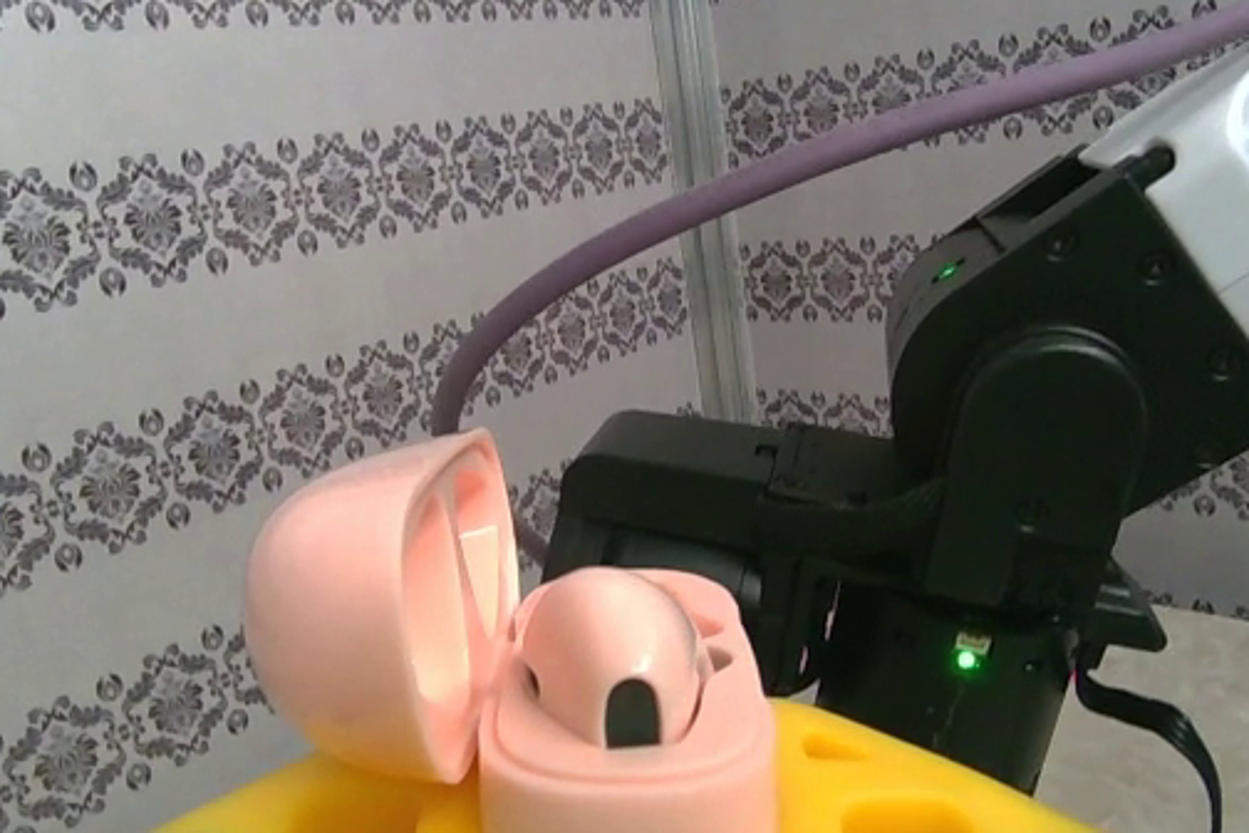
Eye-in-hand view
Query: The seated earbud width (m)?
Result: Around 0.014 m.
